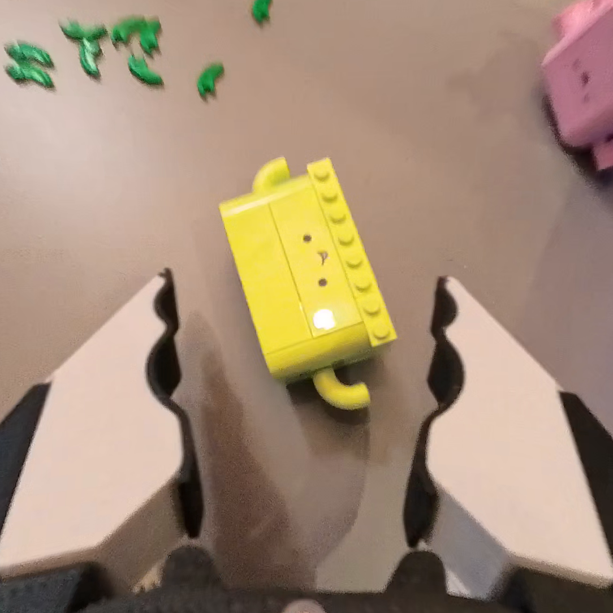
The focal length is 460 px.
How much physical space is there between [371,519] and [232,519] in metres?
0.049

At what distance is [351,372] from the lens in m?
0.175

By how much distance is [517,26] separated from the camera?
239mm

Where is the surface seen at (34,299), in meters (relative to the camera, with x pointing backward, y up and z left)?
(-0.170, 0.002, 0.101)

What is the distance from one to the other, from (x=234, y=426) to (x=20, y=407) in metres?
0.089

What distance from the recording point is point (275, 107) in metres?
0.208

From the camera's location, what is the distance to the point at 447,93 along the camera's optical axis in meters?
0.221

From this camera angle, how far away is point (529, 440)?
3.03 inches

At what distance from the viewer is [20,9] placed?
20.7 cm

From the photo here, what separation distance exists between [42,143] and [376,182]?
0.141 meters

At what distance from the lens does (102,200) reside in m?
0.185

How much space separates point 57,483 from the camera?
69 millimetres

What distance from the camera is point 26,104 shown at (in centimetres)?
19.4

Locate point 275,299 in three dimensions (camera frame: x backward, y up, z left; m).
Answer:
(-0.140, 0.002, 0.009)

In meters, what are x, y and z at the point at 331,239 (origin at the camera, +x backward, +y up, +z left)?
(-0.145, 0.021, -0.008)

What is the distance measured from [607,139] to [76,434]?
236 mm
